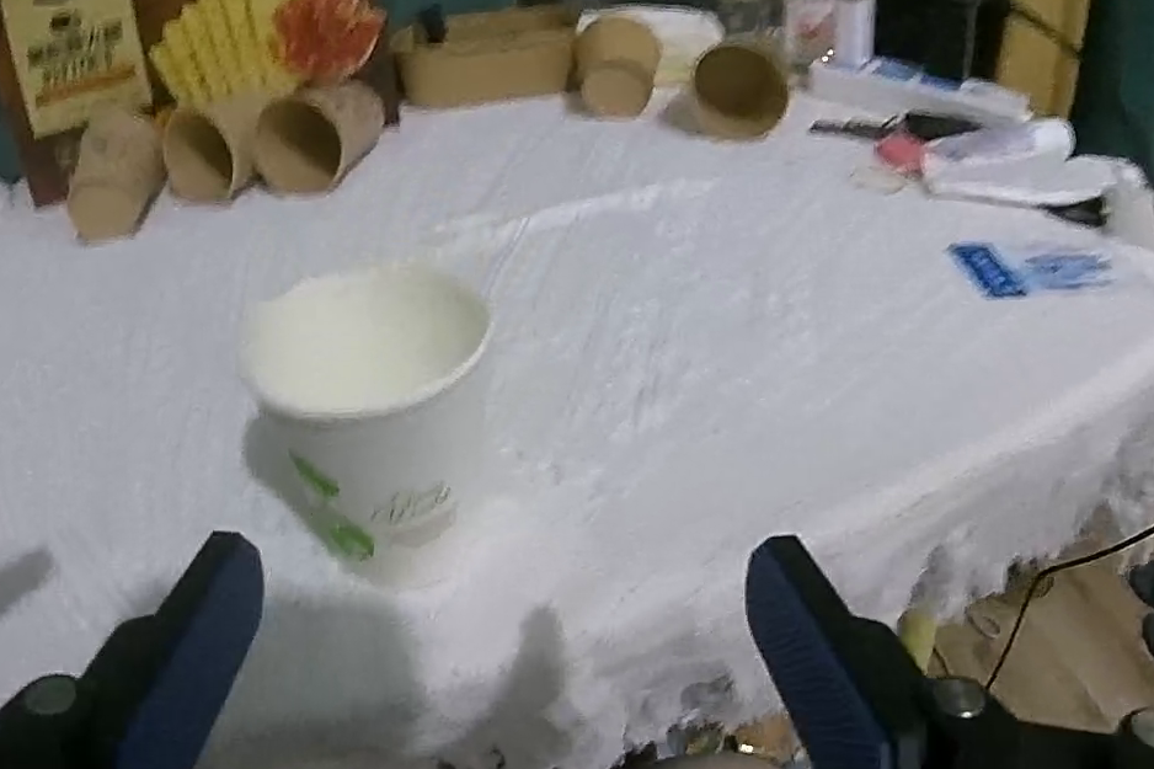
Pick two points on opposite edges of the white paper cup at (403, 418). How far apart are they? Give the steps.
Physical size ≈ 8.9 cm
Opposite edges: (333, 276), (451, 517)
Apparent size = √((451 - 333)² + (517 - 276)²) = 268 px
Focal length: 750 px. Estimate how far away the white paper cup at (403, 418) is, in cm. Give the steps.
Distance from the camera = focal length · physical size / apparent size = 750 · 8.9 / 268 = 24.9 cm
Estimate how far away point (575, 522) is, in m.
0.271
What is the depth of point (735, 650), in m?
0.262
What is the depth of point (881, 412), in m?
0.295
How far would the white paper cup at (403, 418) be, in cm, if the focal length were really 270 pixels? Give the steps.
Distance from the camera = focal length · physical size / apparent size = 270 · 8.9 / 268 = 9.0 cm
